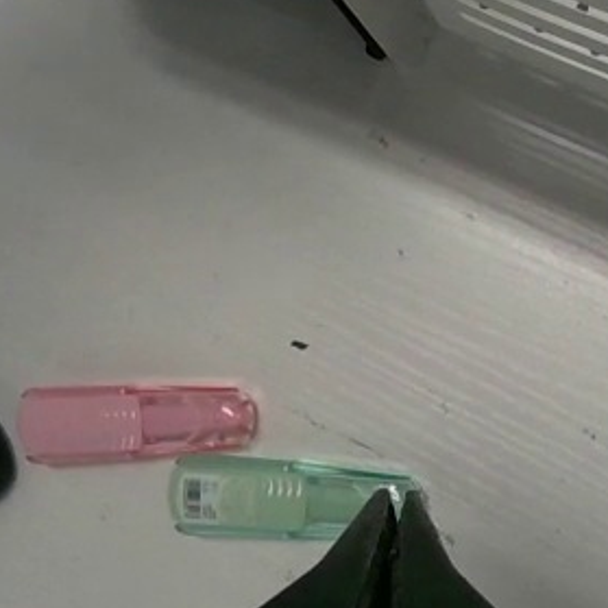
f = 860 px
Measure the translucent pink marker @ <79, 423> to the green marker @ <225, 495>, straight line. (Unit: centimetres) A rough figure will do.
6 centimetres
